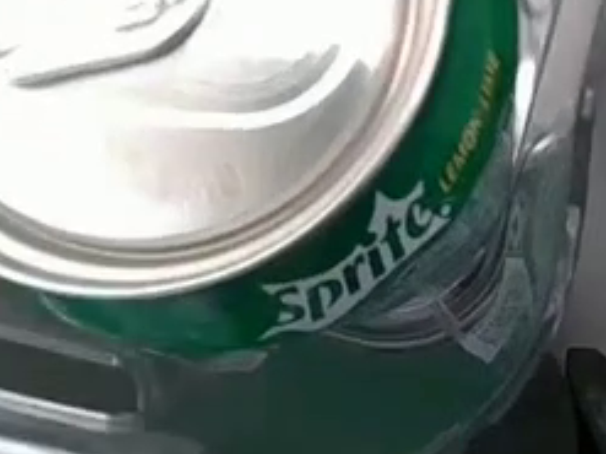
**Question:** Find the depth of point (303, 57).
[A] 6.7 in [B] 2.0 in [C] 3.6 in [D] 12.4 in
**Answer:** [C]

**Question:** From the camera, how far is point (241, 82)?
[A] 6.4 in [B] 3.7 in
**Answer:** [B]

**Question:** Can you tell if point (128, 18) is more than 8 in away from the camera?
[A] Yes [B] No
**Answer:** [B]

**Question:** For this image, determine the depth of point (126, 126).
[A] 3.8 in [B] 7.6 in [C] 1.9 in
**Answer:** [A]

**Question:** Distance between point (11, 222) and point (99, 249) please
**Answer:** 0.4 in

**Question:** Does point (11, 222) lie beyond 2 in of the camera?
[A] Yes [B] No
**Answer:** [A]

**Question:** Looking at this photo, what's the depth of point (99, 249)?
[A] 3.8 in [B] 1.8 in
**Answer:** [A]

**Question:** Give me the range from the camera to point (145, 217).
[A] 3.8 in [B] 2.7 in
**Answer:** [A]

